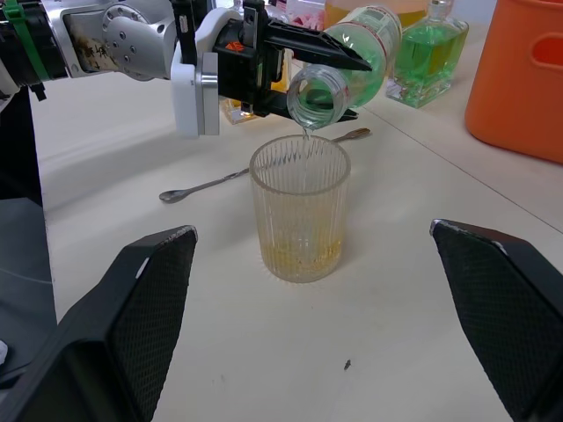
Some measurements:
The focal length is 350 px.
Operator: I need to know which of point (x=544, y=377) and point (x=332, y=403) is farther from the camera.
[a] point (x=332, y=403)
[b] point (x=544, y=377)
Robot: [a] point (x=332, y=403)
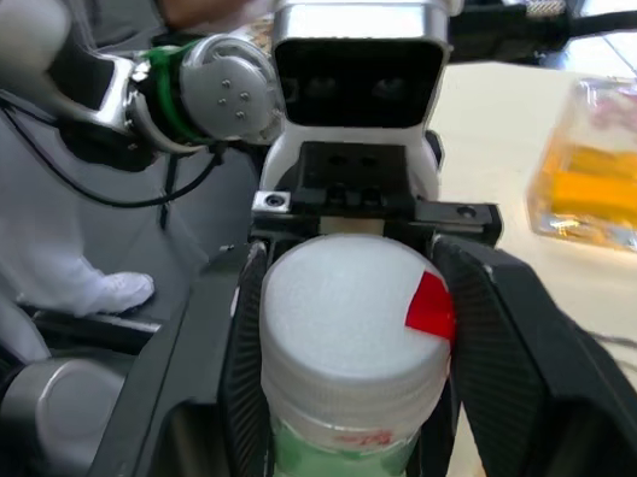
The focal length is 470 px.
Operator: I need to know which of point (x=167, y=347) and point (x=44, y=388) is farther from the camera.
[a] point (x=167, y=347)
[b] point (x=44, y=388)
Robot: [b] point (x=44, y=388)
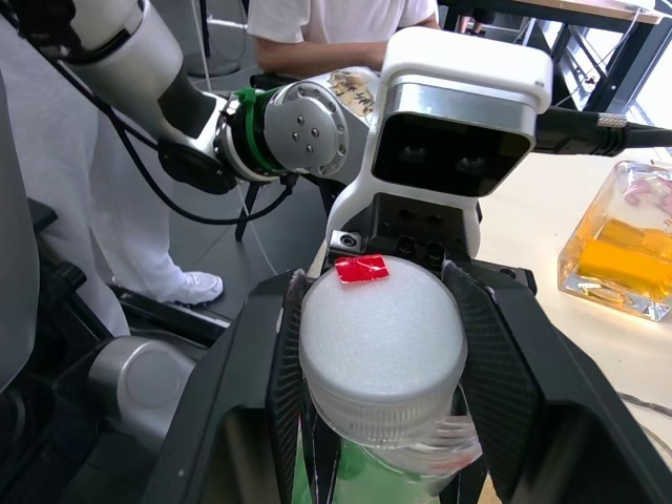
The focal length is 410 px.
Operator: I need to know which of point (x=411, y=36) and point (x=320, y=61) is farther from the camera.
[a] point (x=320, y=61)
[b] point (x=411, y=36)
Robot: [a] point (x=320, y=61)
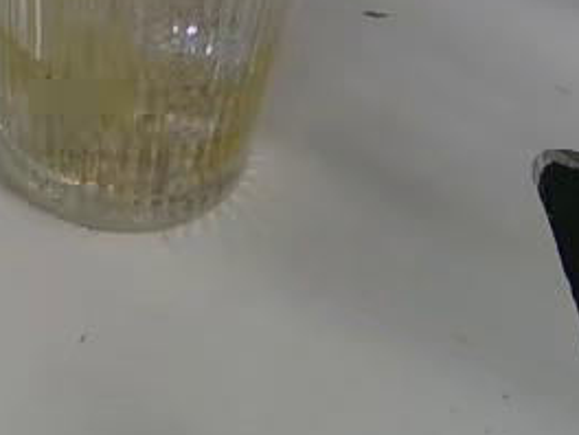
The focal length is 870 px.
Operator: I need to know which of point (x=27, y=196) and point (x=77, y=88) is farther from the camera.
[a] point (x=77, y=88)
[b] point (x=27, y=196)
Robot: [b] point (x=27, y=196)
